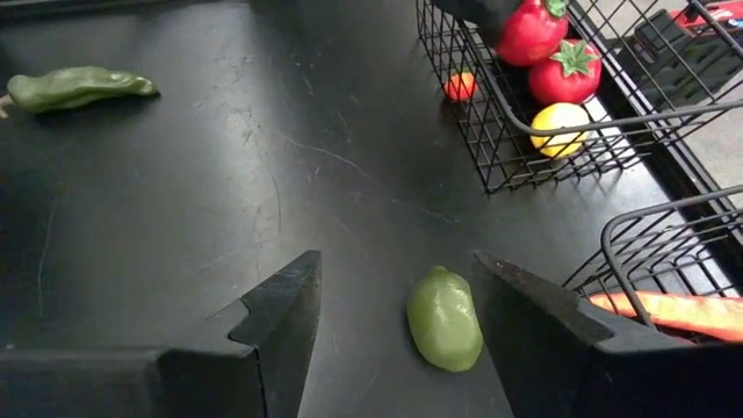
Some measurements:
Q: Depth of the small red fruit at 461,85 from the viewer in centimetres? Roughly is fine. Just the number.
A: 40
Q: How much is the distance from the small red fruit at 461,85 to the green avocado at 442,318 in centimetres? Roughly is fine. Just the number.
A: 25
Q: In the real world, how wide is the small red fruit at 461,85 in centimetres? Roughly is fine. Just the number.
A: 3
